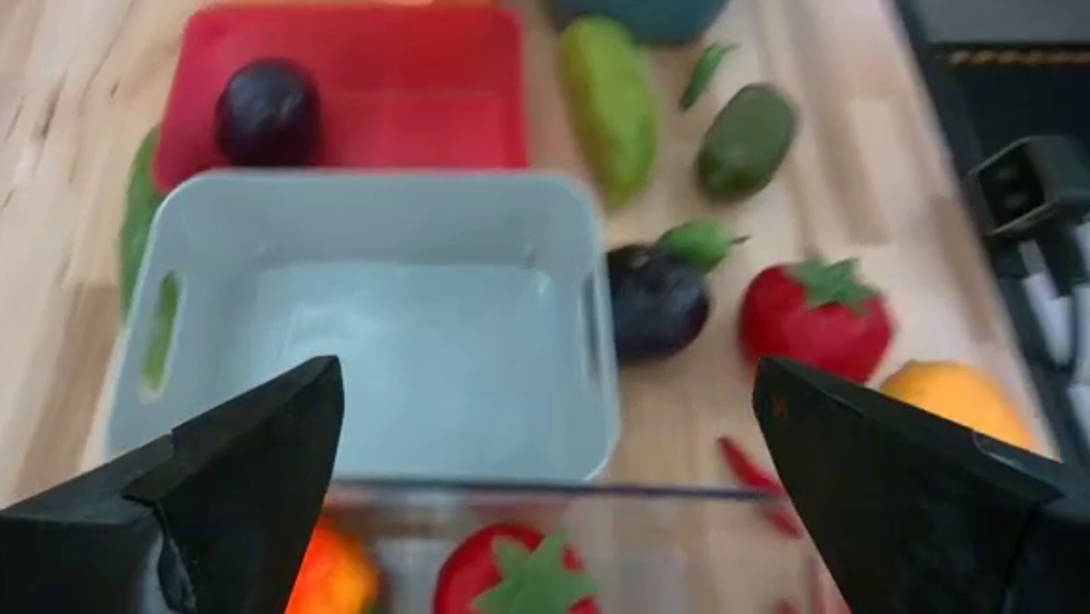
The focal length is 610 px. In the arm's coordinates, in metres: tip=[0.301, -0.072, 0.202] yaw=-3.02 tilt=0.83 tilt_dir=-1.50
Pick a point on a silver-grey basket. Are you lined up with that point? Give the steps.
Silver-grey basket: at (384, 339)
Going straight down, the gripper lands at: (510, 485)
Error right in the image: about -0.060 m
Error up in the image: about 0.090 m
Image right, in the arm's axes = (cos(yaw), sin(yaw)) = (cos(-3.02), sin(-3.02)) = (-0.993, -0.121)
Image up, in the arm's axes = (-sin(yaw), cos(yaw)) = (0.121, -0.993)
Move = error right * image right + error up * image up = -0.060 * (-0.993, -0.121) + 0.090 * (0.121, -0.993) = (0.070, -0.082) m
New position = tip + move = (0.301, -0.072) + (0.070, -0.082) = (0.371, -0.154) m
Length of the move = sqrt(0.070^2 + (-0.082)^2) = 0.108 m
Lined up (within 0.02 m)? 0.108 >= 0.02, so no
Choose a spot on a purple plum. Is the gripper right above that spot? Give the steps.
Purple plum: at (266, 110)
Going straight down, the gripper lands at: (510, 485)
Error right in the image: about -0.125 m
Error up in the image: about 0.198 m
Image right, in the arm's axes = (cos(yaw), sin(yaw)) = (cos(-3.02), sin(-3.02)) = (-0.993, -0.121)
Image up, in the arm's axes = (-sin(yaw), cos(yaw)) = (0.121, -0.993)
Move = error right * image right + error up * image up = -0.125 * (-0.993, -0.121) + 0.198 * (0.121, -0.993) = (0.148, -0.181) m
New position = tip + move = (0.301, -0.072) + (0.148, -0.181) = (0.449, -0.253) m
Length of the move = sqrt(0.148^2 + (-0.181)^2) = 0.234 m
Lined up (within 0.02 m)? 0.234 >= 0.02, so no
